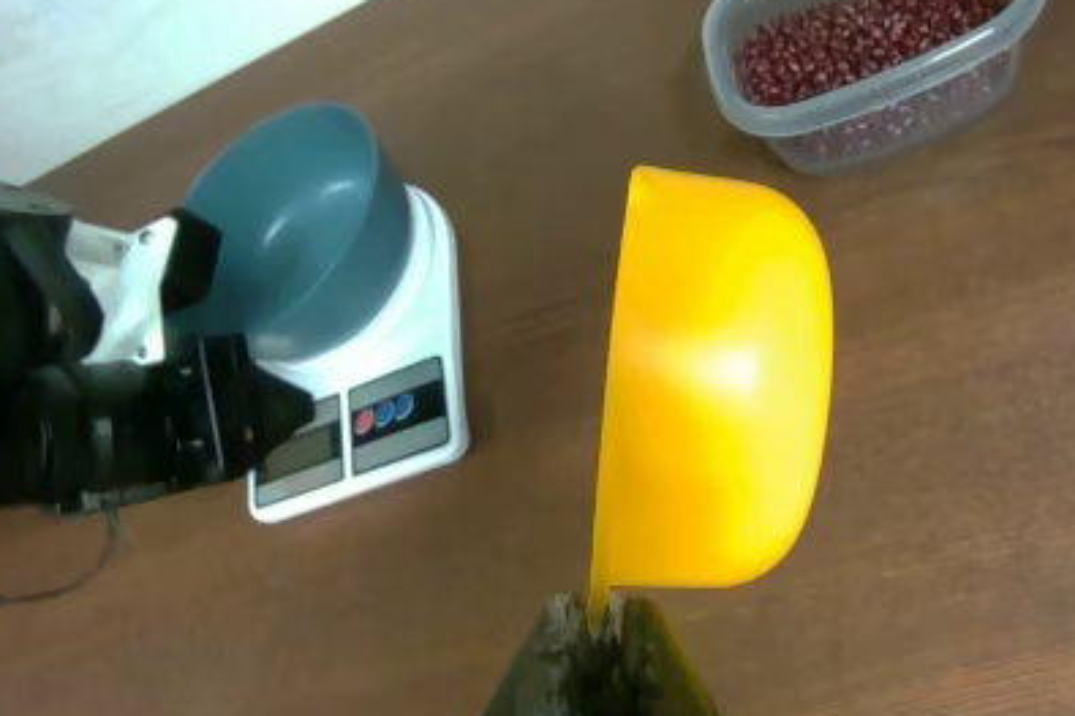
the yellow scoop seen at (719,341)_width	2.5cm.
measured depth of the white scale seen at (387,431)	51.5cm.
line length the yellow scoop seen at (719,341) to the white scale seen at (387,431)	44.7cm.
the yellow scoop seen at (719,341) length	4.7cm.
